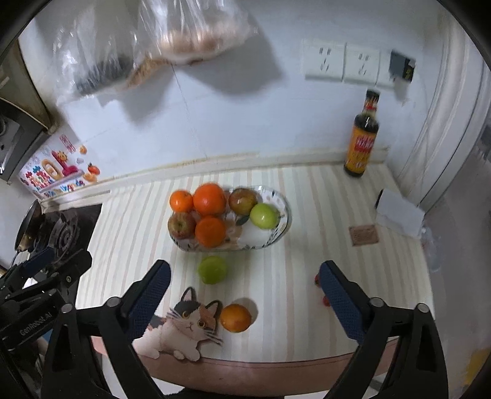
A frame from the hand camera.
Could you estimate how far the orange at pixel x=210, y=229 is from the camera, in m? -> 0.376
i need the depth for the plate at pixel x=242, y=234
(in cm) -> 41.3
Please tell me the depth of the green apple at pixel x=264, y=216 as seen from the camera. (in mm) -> 377
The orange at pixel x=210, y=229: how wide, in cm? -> 6.3
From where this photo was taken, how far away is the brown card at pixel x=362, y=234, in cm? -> 37.0
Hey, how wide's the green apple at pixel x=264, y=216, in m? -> 0.060
